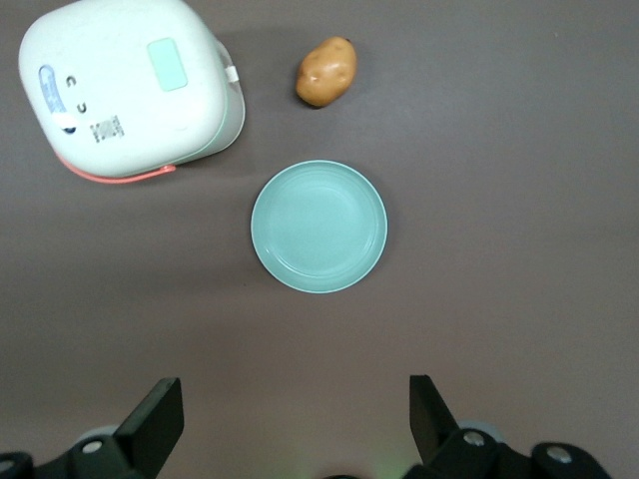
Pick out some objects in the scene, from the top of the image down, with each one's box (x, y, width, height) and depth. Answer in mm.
1. white rice cooker: [19, 0, 227, 184], 365 mm
2. brown potato: [296, 37, 61, 70], 482 mm
3. turquoise plate: [252, 160, 135, 133], 576 mm

